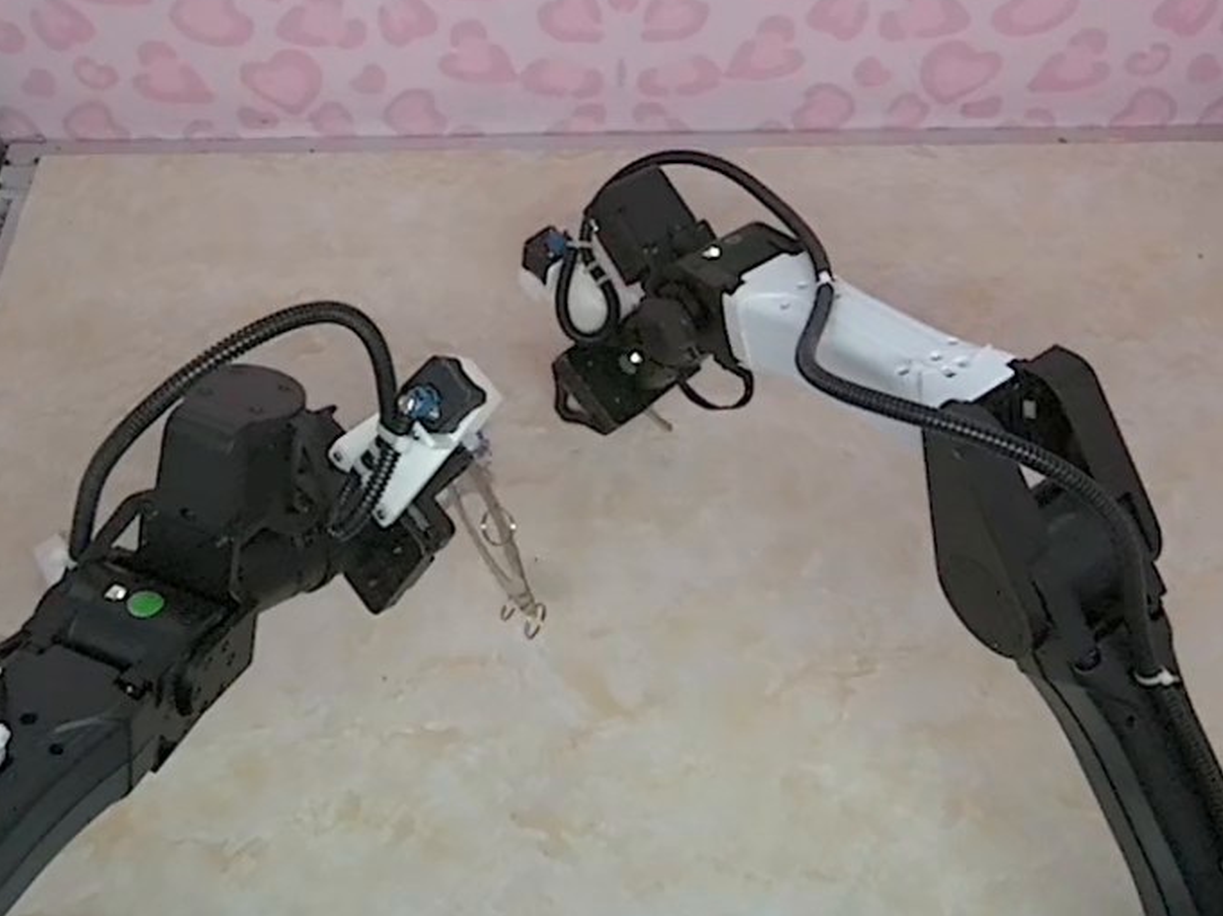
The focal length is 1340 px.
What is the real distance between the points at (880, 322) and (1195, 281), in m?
0.557
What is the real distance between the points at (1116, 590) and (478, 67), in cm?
74.9
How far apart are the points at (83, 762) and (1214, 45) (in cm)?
109.7
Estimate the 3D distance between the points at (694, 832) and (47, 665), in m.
0.464
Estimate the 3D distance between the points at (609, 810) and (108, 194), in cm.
69.6
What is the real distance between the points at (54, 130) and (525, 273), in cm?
54.1
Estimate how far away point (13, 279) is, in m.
1.150
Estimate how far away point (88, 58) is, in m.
1.196
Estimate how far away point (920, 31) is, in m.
1.186
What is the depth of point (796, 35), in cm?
118.6
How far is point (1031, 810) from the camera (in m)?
0.859
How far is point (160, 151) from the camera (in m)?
1.250
